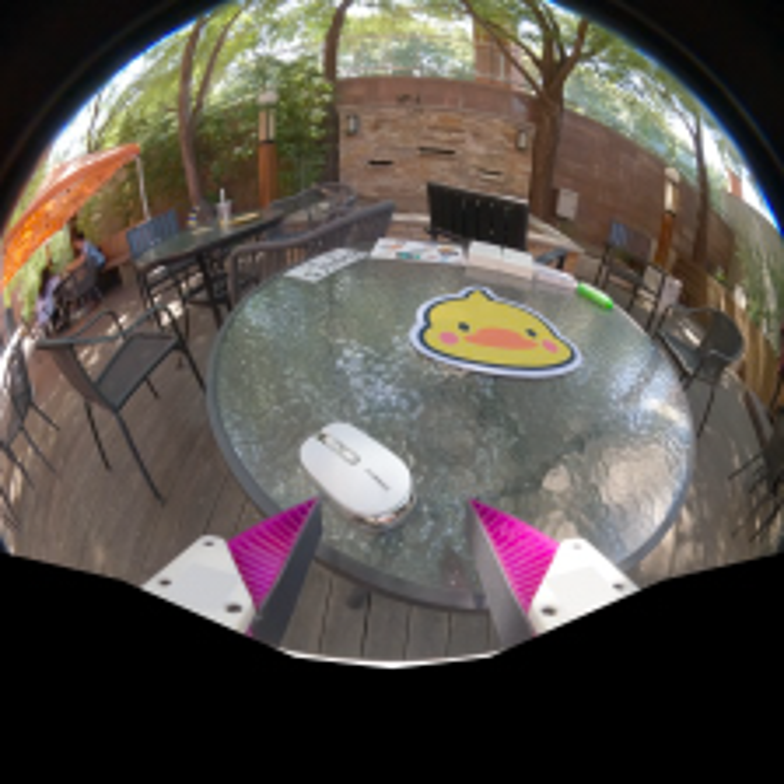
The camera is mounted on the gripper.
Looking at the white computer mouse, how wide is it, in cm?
5.4
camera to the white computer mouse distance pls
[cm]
21.2
